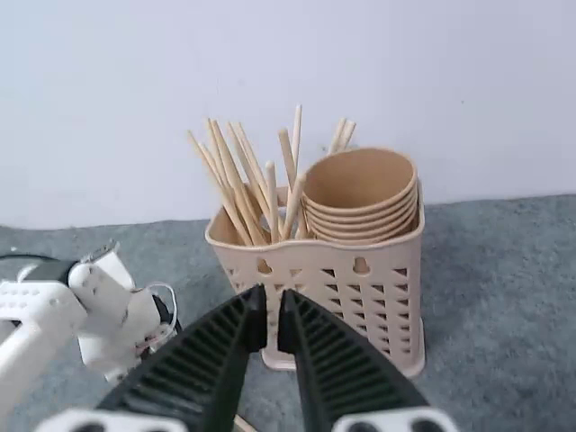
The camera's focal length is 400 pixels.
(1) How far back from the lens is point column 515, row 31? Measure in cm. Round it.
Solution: 37 cm
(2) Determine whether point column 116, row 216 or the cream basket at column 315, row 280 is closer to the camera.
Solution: the cream basket at column 315, row 280
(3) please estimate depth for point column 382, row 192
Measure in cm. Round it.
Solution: 29 cm
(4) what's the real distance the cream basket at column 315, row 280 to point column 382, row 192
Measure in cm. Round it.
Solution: 8 cm
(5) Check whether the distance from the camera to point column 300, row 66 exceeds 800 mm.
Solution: no
